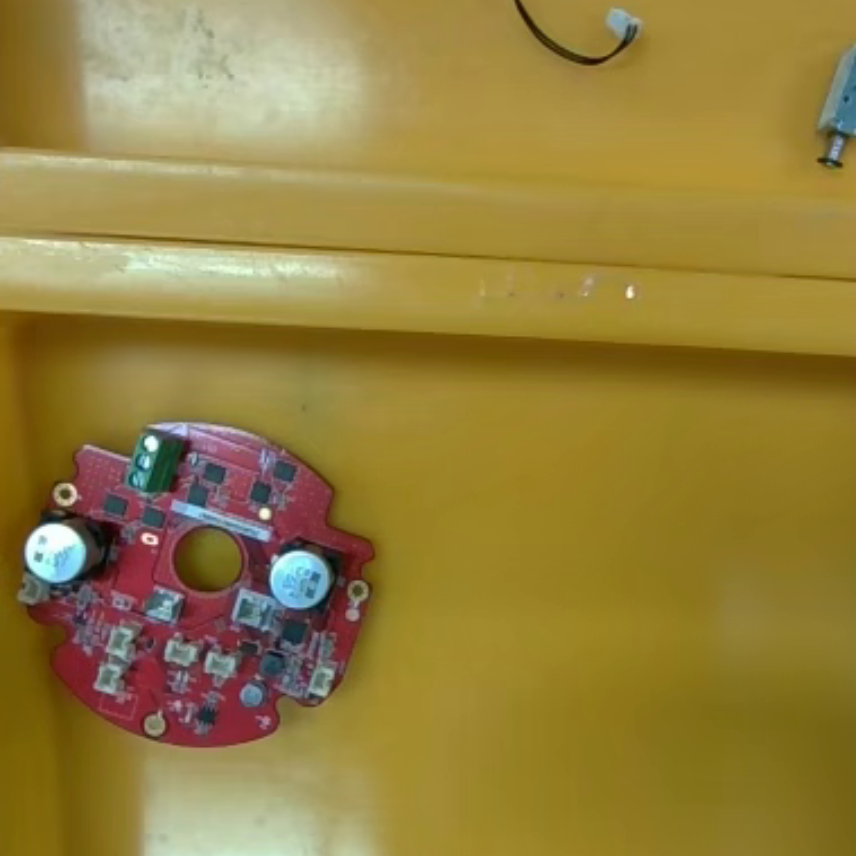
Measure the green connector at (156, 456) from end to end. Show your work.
True size ≈ 1.7 cm
Endpoints: (141, 492), (167, 434)
Size in the image = √((167 − 141)² + (492 − 434)²) = 64 px
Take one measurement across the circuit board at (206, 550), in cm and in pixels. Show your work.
True size ≈ 9.1 cm
Endpoints: (139, 732), (250, 434)
Size in the image = √((250 − 139)² + (732 − 434)²) = 318 px
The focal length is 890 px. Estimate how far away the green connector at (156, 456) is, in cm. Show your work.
Distance = focal length × true size / size in the image = 890 × 1.7 / 64 = 23.6 cm
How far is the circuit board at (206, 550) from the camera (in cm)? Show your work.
Distance = focal length × true size / size in the image = 890 × 9.1 / 318 = 25.5 cm
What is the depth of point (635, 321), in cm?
18.1
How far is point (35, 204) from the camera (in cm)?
17.2
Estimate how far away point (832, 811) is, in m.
0.286
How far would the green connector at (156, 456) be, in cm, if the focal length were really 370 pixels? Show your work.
Distance = focal length × true size / size in the image = 370 × 1.7 / 64 = 9.8 cm
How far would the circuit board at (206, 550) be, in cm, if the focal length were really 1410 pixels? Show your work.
Distance = focal length × true size / size in the image = 1410 × 9.1 / 318 = 40.3 cm
